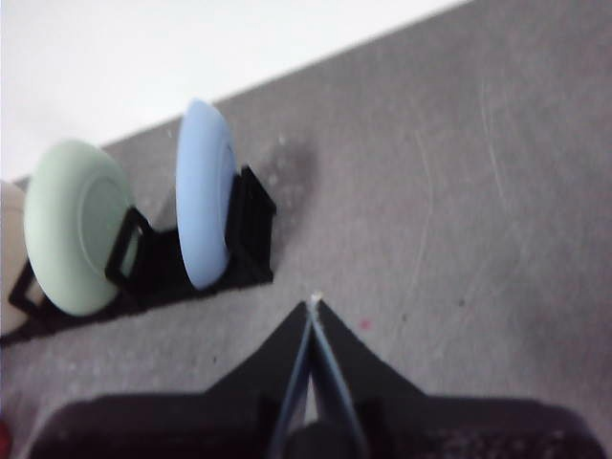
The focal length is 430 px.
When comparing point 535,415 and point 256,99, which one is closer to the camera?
point 535,415

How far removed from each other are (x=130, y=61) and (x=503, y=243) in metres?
0.65

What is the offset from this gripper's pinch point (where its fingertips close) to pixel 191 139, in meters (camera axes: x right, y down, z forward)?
(-0.104, -0.102, 0.235)

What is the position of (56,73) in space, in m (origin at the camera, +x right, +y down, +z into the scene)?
(-0.434, -0.262, 0.731)

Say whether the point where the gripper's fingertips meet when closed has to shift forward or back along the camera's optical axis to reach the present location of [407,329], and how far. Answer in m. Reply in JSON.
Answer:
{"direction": "forward", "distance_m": 0.248}

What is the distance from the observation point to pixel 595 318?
330mm

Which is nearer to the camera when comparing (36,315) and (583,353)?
(583,353)

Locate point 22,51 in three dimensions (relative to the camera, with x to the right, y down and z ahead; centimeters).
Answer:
(-47.3, -28.8, 69.9)

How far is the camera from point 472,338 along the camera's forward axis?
355 mm

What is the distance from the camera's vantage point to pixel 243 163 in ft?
2.05

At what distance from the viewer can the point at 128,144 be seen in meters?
0.80

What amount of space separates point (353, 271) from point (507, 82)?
0.989 feet

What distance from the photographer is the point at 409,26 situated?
27.09 inches

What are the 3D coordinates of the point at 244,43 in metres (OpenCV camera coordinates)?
(-0.113, -0.303, 0.709)

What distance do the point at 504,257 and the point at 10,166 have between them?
933 mm

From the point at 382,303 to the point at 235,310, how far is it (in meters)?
0.16

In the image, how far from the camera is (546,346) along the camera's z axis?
33.2cm

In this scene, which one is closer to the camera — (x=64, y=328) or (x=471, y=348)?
(x=471, y=348)

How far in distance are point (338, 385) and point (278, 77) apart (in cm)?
72.6

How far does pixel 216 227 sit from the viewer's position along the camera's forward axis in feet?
1.30

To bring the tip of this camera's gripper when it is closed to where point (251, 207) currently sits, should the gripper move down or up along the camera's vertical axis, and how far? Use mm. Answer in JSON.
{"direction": "up", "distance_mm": 50}

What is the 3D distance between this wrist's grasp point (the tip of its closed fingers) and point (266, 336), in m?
0.32

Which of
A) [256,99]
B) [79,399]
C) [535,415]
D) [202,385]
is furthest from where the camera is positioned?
[256,99]

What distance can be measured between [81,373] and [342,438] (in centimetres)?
50.9

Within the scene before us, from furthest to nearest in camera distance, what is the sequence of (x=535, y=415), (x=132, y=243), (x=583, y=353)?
(x=132, y=243) > (x=583, y=353) > (x=535, y=415)

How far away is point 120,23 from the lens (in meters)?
0.68

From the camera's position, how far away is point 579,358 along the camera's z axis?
0.32m
